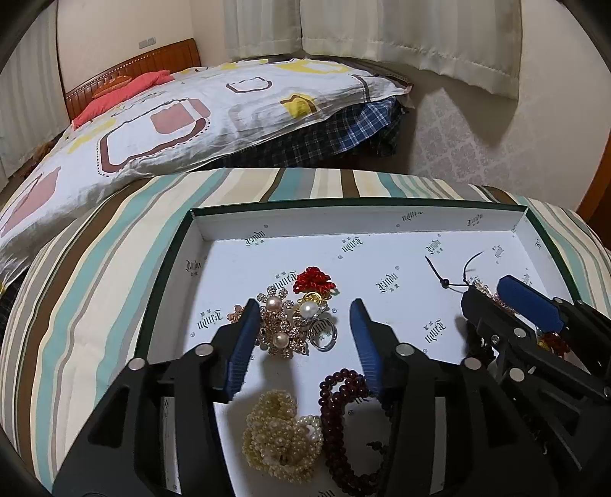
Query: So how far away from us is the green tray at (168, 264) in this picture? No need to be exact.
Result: 14cm.
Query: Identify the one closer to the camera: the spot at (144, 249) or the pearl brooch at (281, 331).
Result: The pearl brooch at (281, 331).
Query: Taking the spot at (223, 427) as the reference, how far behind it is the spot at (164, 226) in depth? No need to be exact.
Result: 11cm.
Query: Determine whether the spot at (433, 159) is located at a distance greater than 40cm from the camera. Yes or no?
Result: Yes.
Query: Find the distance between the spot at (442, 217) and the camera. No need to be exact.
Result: 18cm.
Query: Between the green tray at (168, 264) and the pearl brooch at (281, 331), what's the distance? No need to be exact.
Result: 9cm.
